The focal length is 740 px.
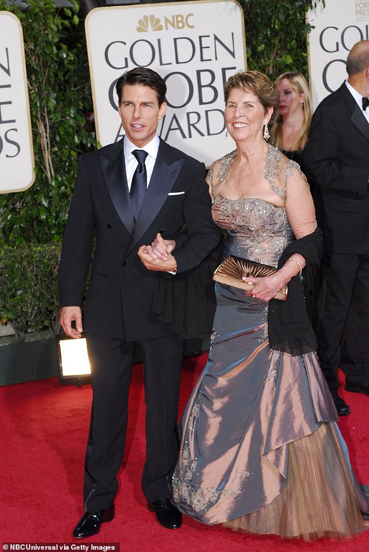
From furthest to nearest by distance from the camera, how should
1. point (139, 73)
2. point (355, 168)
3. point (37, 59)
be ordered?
1. point (37, 59)
2. point (355, 168)
3. point (139, 73)

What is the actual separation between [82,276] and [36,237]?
2.79m

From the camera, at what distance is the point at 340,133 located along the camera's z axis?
13.1 ft

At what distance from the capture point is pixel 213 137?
5004mm

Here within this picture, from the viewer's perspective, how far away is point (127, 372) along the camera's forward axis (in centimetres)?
291

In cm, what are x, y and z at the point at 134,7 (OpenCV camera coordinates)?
(-32, -172, 475)

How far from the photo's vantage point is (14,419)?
423cm

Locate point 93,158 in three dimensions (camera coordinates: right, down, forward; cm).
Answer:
(-34, -45, 281)

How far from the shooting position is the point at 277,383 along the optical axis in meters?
2.86

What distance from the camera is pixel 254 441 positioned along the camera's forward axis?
9.34ft

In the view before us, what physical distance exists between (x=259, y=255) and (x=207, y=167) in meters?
2.44

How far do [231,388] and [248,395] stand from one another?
7 cm

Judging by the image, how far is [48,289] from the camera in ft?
16.3

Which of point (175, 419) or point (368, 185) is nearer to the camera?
point (175, 419)

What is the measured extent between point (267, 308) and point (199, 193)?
0.52m

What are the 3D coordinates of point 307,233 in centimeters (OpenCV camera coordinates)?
(48, -17, 288)

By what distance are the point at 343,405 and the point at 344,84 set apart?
5.80 feet

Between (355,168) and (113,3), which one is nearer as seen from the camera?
(355,168)

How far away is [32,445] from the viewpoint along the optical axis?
3.85 meters

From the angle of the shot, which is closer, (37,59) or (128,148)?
(128,148)

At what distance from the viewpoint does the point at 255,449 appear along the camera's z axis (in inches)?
112

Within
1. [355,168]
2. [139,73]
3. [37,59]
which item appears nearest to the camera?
[139,73]

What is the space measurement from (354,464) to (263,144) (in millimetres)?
1585
